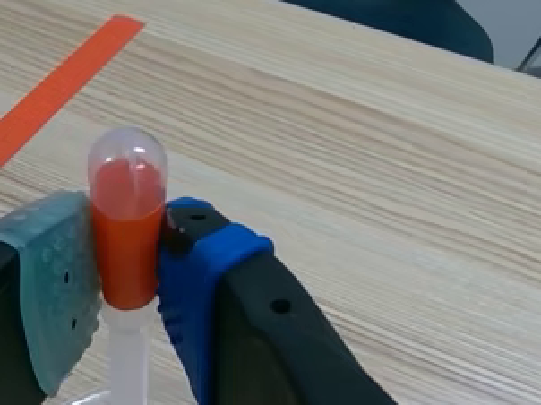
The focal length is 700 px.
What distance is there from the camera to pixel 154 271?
0.11m

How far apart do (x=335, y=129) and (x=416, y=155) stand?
39mm

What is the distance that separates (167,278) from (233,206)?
0.19 m

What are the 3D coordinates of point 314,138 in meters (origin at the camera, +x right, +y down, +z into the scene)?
(0.020, -0.030, 0.338)

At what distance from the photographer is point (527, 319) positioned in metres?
0.28

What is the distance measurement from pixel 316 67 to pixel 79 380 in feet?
0.70

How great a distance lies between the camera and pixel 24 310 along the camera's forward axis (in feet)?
0.29

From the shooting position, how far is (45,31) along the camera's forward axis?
37.1cm

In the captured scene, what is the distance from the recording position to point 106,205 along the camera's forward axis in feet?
0.32

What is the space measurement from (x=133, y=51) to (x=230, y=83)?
57 mm

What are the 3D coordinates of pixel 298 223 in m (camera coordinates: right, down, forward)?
(0.011, 0.009, 0.299)

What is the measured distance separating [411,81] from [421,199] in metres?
0.09

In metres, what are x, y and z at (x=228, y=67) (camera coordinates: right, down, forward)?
(-0.023, -0.071, 0.369)

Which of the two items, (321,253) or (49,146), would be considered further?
(49,146)

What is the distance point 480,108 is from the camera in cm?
37.0

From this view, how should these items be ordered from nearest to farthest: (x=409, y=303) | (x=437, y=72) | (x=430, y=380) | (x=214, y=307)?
(x=214, y=307) → (x=430, y=380) → (x=409, y=303) → (x=437, y=72)

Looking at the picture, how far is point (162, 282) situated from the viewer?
0.11 metres

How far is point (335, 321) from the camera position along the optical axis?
0.878ft

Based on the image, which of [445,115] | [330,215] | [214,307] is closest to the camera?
[214,307]

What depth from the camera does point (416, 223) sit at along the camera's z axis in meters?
0.31

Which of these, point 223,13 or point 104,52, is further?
point 223,13

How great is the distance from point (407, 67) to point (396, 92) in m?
0.03

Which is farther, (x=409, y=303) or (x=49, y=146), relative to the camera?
(x=49, y=146)
